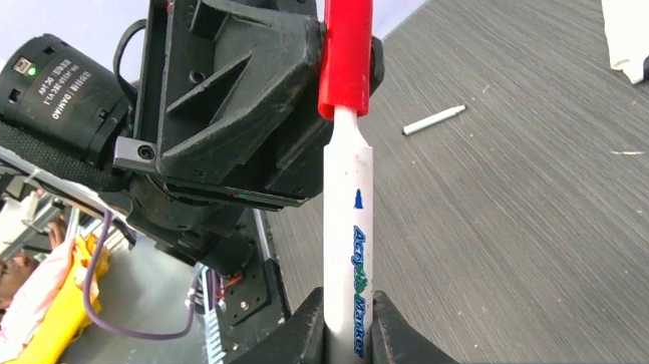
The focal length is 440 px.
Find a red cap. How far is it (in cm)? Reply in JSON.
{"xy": [347, 55], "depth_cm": 10.3}
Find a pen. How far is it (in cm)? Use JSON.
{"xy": [349, 231], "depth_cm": 10.4}
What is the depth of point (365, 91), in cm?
10.6
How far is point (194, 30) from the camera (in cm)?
16.1
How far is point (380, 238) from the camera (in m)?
0.492
